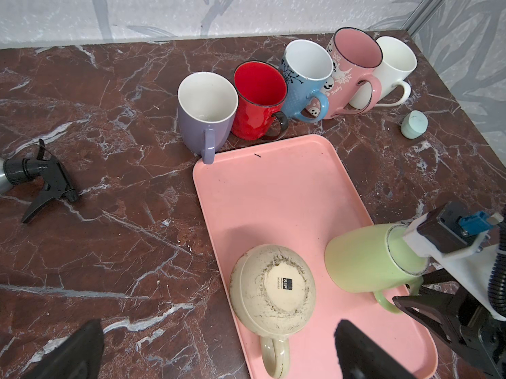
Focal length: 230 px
Q: Imagine someone sliding the handle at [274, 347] over to the green mug. Right or left, in the image?
A: right
Q: In comparison with the green mug, is the pink tray at [276, 191] positioned left or right in the photo?
A: left
Q: The pink tray at [276, 191] is fixed in place. Closer to the camera or farther from it: which way does the handle have to go to reach it?
A: farther
Q: In which vertical direction within the image would the gripper move toward the handle?
A: down
Q: In the image, to move the handle to the pink tray at [276, 191], is the direction down or up?
A: up
